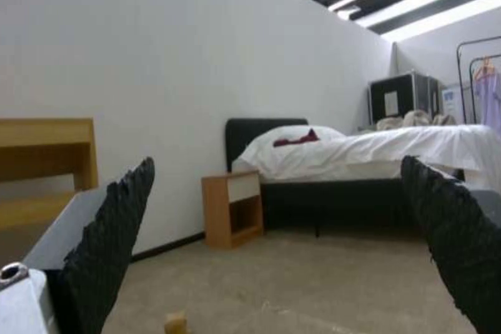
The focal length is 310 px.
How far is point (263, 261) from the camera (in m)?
1.968
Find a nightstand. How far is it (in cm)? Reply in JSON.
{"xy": [233, 207], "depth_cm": 248.8}
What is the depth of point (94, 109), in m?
2.179
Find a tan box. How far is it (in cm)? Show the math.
Pixel: (176, 328)
Endpoints: (164, 332), (188, 327)
Apparent span = √((188 - 164)² + (332 - 327)²) = 25 px
Real span ≈ 9.0 cm
Distance = focal length · real span / apparent span = 310 · 9.0 / 25 = 111.6 cm
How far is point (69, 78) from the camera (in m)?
2.081
